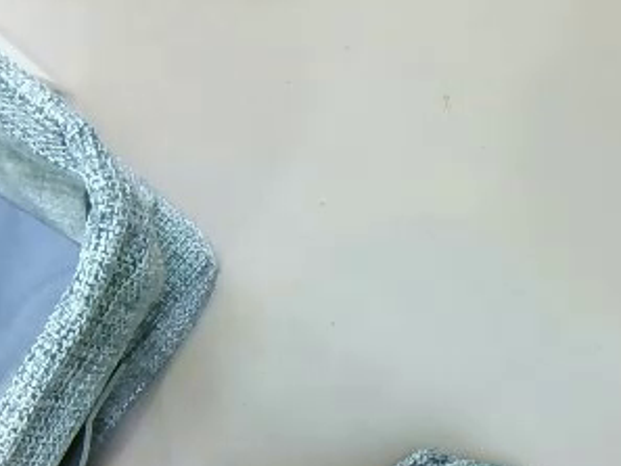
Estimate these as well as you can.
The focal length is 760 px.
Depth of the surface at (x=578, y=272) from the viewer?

around 276 mm

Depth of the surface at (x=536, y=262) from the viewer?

around 277 mm

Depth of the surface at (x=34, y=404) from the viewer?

around 160 mm

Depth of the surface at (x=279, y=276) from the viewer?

around 273 mm

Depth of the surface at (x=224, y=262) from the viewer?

around 274 mm

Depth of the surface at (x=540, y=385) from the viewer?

around 266 mm

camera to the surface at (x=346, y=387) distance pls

around 265 mm

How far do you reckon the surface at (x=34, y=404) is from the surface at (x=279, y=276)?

around 126 mm

